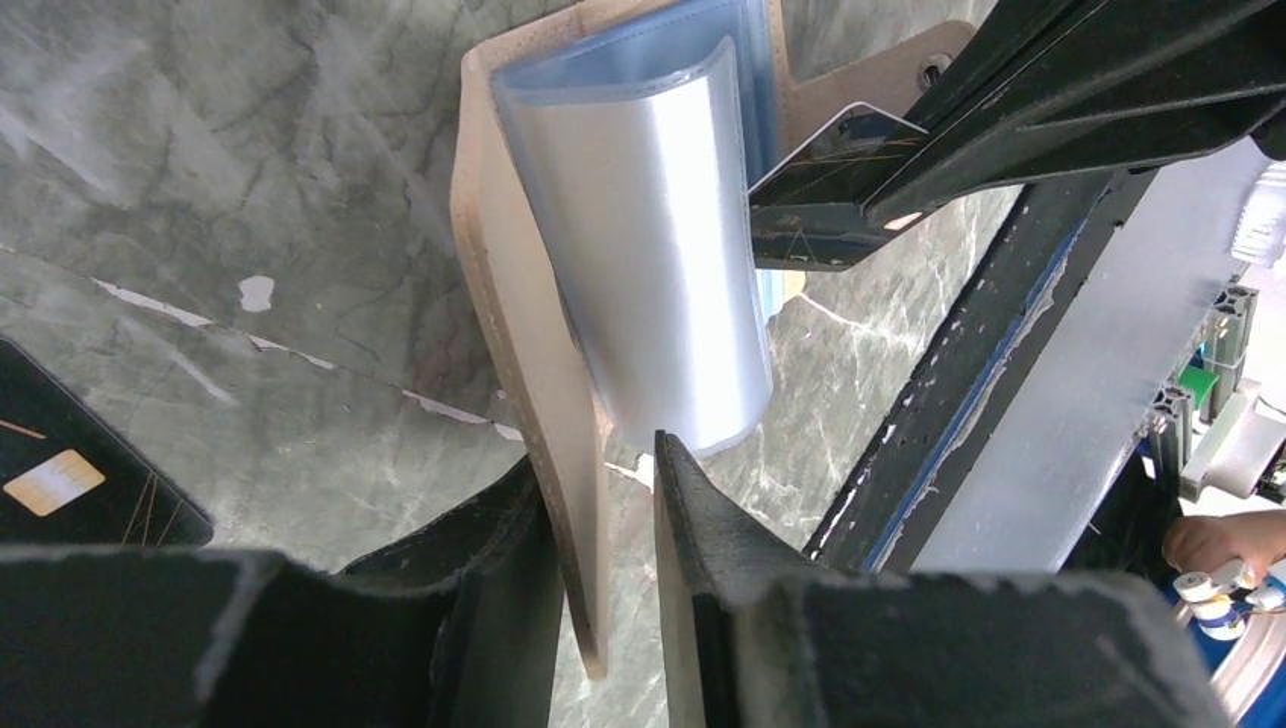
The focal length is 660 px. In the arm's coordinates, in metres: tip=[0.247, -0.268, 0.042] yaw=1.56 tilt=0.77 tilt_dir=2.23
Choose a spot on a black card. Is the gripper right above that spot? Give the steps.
Black card: pixel (87, 493)
Going straight down, the gripper lands at: (542, 390)
Gap right in the image ≈ -0.094 m
Gap up in the image ≈ 0.008 m (measured in the arm's xy plane; from this camera angle, the point appears below the landing spot)
Image right, in the arm's axes = (cos(yaw), sin(yaw)) = (cos(1.56), sin(1.56)) = (0.011, 1.000)
Image up, in the arm's axes = (-sin(yaw), cos(yaw)) = (-1.000, 0.011)
Move = gap right · image right + gap up · image up = -0.094 · (0.011, 1.000) + 0.008 · (-1.000, 0.011) = (-0.009, -0.094) m
New position = tip + move = (0.247, -0.268) + (-0.009, -0.094) = (0.238, -0.362) m
Distance to move = √((-0.009)² + (-0.094)²) = 0.094 m
Lined up (within 0.02 m)? 0.094 ≥ 0.02, so no
